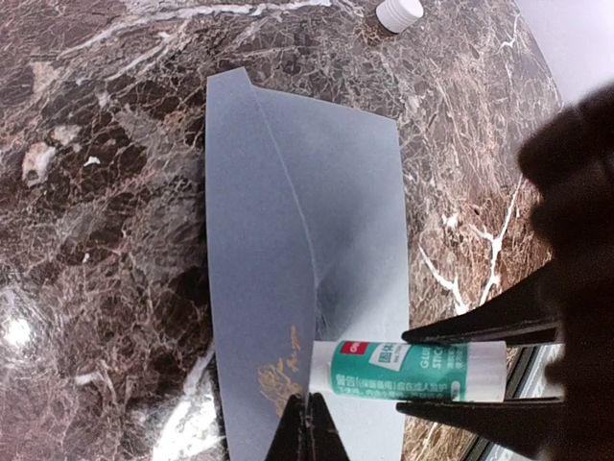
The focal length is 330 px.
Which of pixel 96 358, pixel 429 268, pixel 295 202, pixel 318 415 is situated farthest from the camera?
pixel 429 268

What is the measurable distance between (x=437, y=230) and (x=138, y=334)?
172mm

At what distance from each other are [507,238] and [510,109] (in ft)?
0.450

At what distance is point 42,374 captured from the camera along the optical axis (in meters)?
0.089

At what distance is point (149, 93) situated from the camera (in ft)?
0.377

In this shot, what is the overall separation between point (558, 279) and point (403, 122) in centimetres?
13.8

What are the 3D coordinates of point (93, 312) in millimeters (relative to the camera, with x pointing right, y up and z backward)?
(-75, -29, -101)

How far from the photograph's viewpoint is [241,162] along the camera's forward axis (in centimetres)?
13.0

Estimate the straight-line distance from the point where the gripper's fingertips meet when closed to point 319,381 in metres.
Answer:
0.030

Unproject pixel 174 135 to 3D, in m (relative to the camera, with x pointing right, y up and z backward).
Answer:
(-0.049, 0.037, -0.120)

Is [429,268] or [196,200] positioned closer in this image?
[196,200]

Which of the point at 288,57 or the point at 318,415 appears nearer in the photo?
the point at 318,415

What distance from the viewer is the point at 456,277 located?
0.655ft

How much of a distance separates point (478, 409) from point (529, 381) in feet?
0.949

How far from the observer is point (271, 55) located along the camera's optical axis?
0.142 metres

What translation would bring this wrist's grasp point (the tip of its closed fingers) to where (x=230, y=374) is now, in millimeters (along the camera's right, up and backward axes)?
(-29, -2, -27)

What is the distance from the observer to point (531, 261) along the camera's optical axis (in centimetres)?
26.9

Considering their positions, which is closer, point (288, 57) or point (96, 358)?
point (96, 358)

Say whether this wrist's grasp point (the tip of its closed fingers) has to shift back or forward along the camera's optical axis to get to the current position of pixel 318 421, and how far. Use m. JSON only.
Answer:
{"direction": "back", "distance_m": 0.019}

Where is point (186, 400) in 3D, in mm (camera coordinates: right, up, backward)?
(-45, -68, -115)

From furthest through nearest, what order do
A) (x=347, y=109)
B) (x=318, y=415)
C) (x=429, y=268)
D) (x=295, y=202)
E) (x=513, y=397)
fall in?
(x=513, y=397), (x=429, y=268), (x=347, y=109), (x=295, y=202), (x=318, y=415)

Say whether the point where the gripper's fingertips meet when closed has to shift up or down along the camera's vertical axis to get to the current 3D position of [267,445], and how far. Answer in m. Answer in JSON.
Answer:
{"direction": "down", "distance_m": 0.036}

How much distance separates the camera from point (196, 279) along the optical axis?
0.122 meters

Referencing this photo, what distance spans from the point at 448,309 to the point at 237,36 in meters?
0.199

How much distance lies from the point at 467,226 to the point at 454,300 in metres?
0.053

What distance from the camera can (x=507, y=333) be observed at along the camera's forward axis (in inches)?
3.27

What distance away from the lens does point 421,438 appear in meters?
0.181
